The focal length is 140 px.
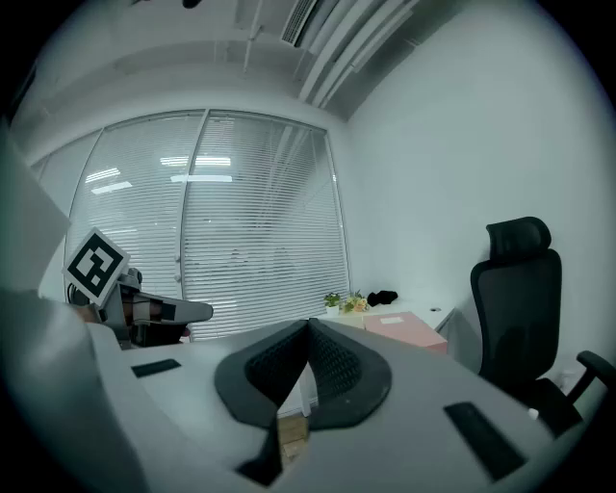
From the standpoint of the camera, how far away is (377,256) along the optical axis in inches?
45.30

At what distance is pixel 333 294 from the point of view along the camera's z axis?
2.922ft

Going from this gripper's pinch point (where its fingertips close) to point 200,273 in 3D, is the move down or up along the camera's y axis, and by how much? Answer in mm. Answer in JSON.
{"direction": "down", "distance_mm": 96}

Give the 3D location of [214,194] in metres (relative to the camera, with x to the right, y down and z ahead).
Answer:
(-0.590, -0.330, 0.784)

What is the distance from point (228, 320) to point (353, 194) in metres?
1.305

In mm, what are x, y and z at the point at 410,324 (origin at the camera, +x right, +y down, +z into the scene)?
(393, 299, 461)

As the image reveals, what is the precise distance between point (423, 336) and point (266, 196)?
1.070 m

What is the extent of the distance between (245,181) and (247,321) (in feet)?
2.877

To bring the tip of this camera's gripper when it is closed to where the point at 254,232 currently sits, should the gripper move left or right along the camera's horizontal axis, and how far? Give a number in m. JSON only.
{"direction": "left", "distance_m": 0.328}

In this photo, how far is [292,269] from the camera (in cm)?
92.6

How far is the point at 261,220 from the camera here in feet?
2.918

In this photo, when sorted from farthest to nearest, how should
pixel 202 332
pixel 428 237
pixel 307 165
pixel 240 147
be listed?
pixel 307 165, pixel 240 147, pixel 428 237, pixel 202 332

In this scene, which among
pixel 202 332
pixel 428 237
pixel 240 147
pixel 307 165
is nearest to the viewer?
pixel 202 332

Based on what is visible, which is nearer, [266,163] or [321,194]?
[266,163]

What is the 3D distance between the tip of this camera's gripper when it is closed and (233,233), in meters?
0.836

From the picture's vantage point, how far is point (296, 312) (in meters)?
0.884

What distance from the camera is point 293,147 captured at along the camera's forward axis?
1085 millimetres

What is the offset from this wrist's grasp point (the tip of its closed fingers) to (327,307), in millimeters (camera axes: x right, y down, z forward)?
(122, 324, 759)

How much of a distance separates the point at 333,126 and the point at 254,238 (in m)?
1.447

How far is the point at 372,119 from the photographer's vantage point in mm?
1052

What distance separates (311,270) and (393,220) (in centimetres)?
71.6

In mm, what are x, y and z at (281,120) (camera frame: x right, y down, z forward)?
(-252, -1150, 1073)

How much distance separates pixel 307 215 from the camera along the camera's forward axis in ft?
3.410

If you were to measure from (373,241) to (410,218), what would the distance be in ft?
1.216

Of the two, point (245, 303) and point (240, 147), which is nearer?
point (245, 303)

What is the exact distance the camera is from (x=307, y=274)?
0.964 metres
